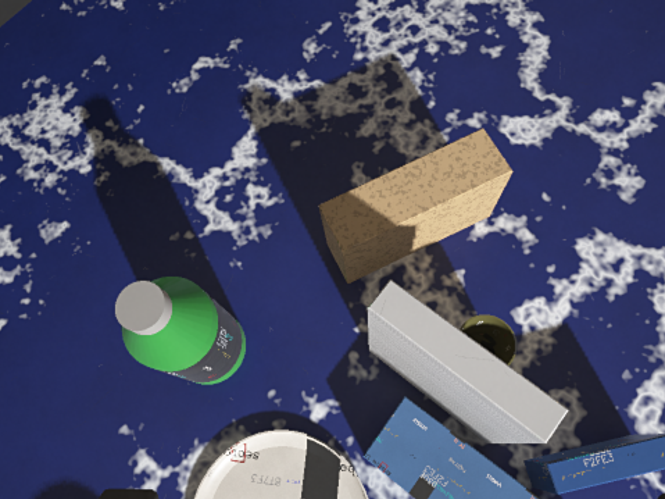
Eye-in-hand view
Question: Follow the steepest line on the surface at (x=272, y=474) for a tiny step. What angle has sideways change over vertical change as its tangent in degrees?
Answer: 90 deg.

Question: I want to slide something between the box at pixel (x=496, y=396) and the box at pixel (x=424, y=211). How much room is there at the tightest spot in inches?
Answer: 1.9 inches.

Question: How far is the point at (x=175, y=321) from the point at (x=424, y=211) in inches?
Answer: 7.2 inches.

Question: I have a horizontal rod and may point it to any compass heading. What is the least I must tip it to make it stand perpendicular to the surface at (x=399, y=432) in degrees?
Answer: 90 deg.

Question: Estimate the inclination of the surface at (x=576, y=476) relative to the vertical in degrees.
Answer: 90 deg.

